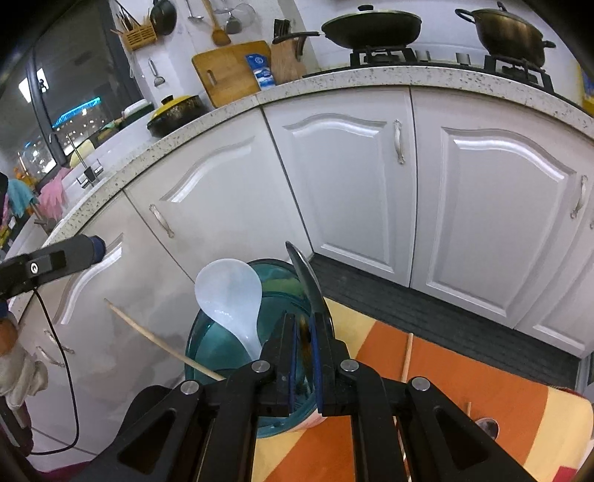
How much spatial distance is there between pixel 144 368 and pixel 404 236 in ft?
2.94

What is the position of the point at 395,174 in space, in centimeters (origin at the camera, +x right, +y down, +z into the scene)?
(23.4, -21.6, 49.3)

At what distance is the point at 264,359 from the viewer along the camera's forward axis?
0.08 metres

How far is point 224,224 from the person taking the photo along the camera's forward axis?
646 millimetres

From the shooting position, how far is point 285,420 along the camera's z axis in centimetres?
11.2

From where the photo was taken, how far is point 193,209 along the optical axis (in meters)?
0.55

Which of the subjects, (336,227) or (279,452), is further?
(336,227)

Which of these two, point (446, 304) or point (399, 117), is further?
point (446, 304)

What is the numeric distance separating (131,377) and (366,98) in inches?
38.83

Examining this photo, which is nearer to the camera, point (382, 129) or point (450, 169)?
point (450, 169)

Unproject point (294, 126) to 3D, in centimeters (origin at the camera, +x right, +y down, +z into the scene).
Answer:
(-1.3, -39.1, 57.1)

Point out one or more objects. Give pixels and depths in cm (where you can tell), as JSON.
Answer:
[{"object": "cloth", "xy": [463, 371], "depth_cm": 18.0}, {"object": "dark spoon", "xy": [306, 276], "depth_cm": 13.9}, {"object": "chopstick", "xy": [163, 343]}, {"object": "rice paddle", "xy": [230, 293], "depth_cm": 17.0}]

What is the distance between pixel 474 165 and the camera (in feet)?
1.10

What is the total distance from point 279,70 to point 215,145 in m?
0.56

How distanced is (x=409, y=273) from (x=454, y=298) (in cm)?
18.5

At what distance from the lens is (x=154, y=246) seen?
49.9 cm

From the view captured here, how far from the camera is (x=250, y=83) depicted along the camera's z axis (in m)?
0.73

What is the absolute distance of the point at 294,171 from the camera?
0.72m
